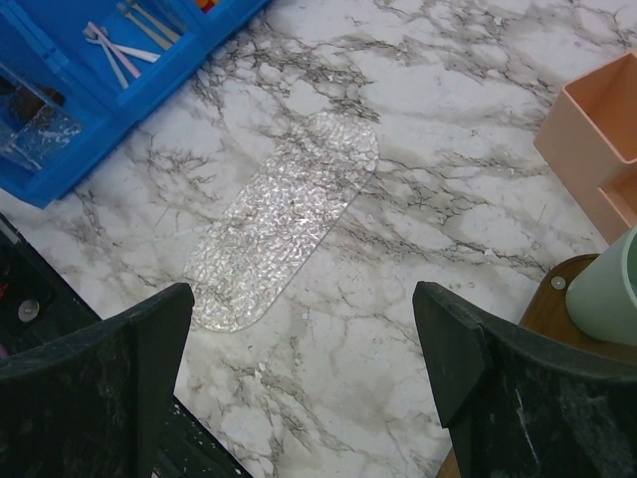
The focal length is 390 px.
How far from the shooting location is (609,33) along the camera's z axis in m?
0.419

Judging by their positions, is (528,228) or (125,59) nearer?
(528,228)

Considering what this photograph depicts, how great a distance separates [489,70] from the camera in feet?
1.435

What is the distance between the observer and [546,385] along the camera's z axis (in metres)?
0.065

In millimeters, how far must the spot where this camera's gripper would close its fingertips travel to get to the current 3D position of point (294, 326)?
265

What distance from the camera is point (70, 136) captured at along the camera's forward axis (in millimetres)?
540

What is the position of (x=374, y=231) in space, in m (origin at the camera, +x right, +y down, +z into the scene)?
(0.057, -0.010, 0.414)

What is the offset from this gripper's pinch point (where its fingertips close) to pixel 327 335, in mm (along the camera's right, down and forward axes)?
(14, 76, 245)

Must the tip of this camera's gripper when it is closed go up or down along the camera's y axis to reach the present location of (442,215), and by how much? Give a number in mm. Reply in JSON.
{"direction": "up", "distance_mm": 44}

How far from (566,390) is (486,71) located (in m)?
0.459

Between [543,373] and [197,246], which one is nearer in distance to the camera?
[543,373]

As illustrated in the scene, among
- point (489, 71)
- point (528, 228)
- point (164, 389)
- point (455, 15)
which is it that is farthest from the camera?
point (455, 15)

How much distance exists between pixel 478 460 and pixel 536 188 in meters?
0.361

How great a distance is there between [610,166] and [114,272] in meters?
0.516

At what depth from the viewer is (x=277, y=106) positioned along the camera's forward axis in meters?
0.487

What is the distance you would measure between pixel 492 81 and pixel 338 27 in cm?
20.5

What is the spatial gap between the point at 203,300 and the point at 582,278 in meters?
0.358

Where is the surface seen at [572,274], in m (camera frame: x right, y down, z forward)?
(0.218, 0.029, 0.334)

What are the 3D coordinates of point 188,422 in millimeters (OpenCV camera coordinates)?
(-136, 187, 400)

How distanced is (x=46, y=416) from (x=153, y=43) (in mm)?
616

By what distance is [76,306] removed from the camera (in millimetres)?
471

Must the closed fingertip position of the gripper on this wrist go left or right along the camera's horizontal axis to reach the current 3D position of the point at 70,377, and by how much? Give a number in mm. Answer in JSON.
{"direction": "left", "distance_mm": 41}

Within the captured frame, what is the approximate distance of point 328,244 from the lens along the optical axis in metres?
0.420

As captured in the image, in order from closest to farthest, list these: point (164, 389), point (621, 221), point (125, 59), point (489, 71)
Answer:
point (164, 389), point (621, 221), point (489, 71), point (125, 59)

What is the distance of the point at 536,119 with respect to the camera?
0.409 metres

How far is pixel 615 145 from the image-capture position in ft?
1.232

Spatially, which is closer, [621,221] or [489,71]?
[621,221]
